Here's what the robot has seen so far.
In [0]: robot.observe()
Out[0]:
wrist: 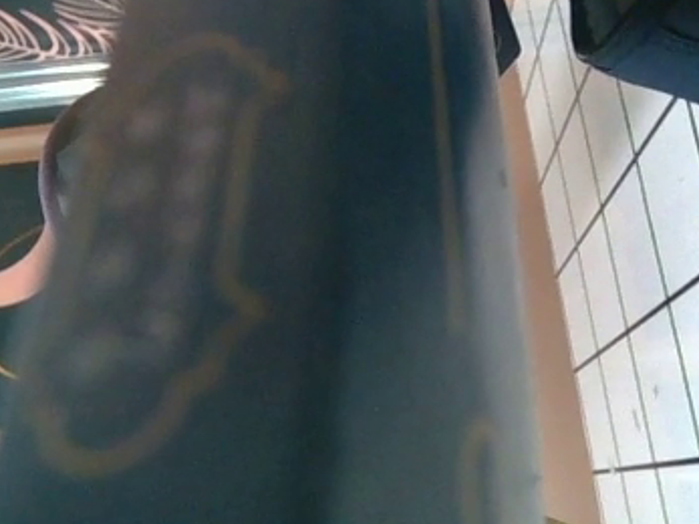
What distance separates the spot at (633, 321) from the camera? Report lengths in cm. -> 56 cm
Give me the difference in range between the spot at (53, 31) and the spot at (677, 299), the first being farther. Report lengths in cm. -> 44 cm
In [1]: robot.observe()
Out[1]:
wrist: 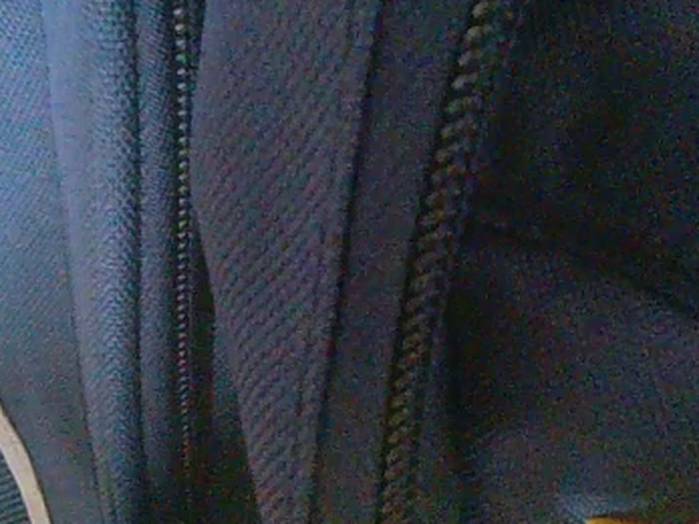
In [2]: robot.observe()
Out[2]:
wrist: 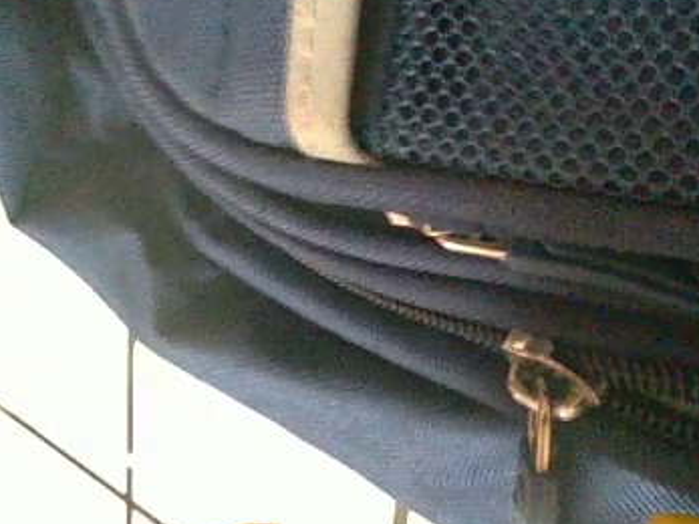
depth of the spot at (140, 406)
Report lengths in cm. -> 24 cm
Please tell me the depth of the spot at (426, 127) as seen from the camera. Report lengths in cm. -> 9 cm
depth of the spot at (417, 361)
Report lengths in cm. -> 11 cm
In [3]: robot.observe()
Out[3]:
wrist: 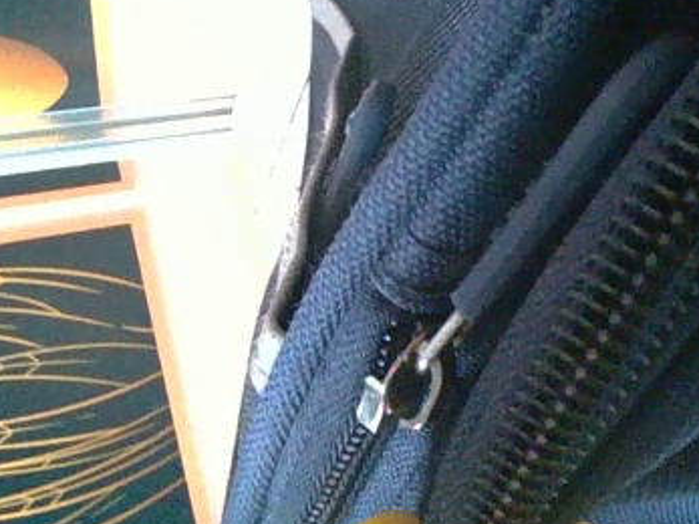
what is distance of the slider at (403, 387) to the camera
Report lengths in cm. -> 8 cm
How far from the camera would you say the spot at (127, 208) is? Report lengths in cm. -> 82 cm
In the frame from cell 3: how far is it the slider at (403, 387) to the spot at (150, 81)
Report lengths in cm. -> 74 cm
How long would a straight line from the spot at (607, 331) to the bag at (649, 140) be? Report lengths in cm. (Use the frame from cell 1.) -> 2 cm
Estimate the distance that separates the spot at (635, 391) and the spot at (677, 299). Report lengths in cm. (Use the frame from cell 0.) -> 13 cm
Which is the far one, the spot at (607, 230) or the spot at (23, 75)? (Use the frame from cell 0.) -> the spot at (23, 75)
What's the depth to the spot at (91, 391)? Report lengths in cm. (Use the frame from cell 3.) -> 77 cm
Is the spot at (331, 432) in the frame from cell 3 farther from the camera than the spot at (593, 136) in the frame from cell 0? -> no
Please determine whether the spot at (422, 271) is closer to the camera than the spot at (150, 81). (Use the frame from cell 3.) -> yes
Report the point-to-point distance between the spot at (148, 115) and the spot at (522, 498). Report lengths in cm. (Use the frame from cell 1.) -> 6 cm
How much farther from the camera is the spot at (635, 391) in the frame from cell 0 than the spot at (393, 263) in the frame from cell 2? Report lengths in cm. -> 48 cm
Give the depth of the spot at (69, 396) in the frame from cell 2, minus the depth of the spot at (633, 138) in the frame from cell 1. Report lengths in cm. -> 19 cm
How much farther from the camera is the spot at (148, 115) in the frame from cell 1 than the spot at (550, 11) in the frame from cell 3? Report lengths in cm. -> 3 cm
